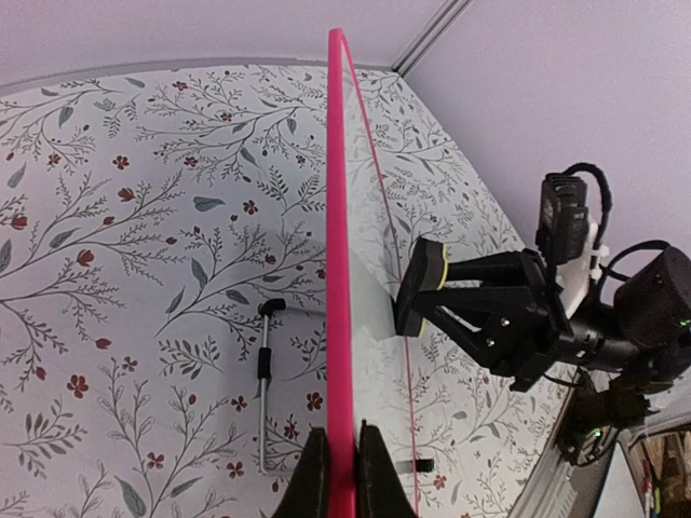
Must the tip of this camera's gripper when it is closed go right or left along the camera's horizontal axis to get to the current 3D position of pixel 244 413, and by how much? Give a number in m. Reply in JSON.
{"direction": "left", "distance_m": 0.079}

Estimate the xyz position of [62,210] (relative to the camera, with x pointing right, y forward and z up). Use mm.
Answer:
(-246, 257, 38)

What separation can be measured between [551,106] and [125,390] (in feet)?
2.504

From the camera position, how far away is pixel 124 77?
1.163ft

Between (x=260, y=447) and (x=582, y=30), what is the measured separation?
0.787 meters

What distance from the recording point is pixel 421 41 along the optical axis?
2.294ft

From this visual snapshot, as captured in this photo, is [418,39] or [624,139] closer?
[624,139]

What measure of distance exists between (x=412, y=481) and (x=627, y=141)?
2.106ft

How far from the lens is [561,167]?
1.995ft

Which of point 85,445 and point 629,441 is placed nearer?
point 85,445

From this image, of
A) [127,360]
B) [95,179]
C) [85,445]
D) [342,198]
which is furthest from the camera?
[95,179]

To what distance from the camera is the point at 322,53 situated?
1.948 ft

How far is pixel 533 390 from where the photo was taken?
0.474 metres

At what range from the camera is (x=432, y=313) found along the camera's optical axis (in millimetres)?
240

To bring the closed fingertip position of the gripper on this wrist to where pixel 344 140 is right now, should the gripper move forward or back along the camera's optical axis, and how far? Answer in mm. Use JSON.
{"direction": "forward", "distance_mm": 37}

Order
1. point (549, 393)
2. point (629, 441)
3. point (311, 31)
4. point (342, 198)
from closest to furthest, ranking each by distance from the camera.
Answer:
1. point (342, 198)
2. point (549, 393)
3. point (311, 31)
4. point (629, 441)

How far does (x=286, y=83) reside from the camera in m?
0.502

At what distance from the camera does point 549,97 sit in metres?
0.581

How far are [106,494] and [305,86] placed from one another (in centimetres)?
55.4

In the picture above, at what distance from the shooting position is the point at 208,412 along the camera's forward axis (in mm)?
256

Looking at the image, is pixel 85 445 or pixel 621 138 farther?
pixel 621 138

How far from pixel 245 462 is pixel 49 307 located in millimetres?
197

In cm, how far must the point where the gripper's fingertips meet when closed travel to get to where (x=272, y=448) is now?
21.1

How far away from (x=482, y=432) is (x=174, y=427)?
0.341 meters

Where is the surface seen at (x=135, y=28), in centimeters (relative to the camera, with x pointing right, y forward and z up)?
(-25.1, 34.0, 27.4)

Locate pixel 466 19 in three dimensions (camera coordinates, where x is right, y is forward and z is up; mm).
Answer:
(261, 634, 490)

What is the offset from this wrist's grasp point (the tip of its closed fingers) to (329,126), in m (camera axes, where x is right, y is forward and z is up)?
(-0.005, 0.041, 0.100)
